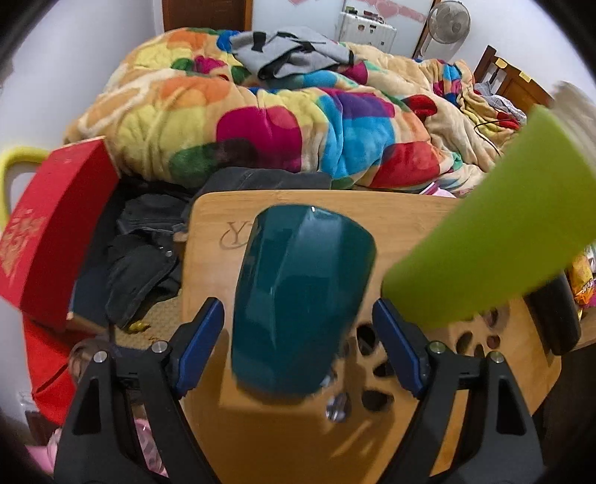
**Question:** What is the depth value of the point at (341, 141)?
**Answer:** Around 13.7 inches.

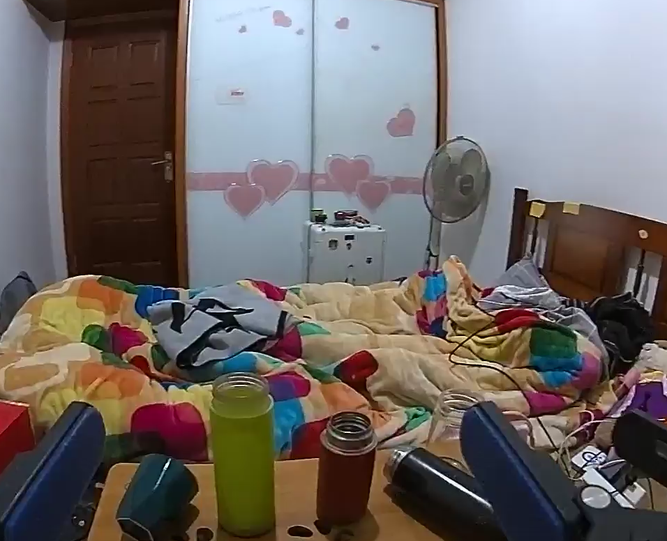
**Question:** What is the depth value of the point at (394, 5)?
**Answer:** Around 89.1 inches.

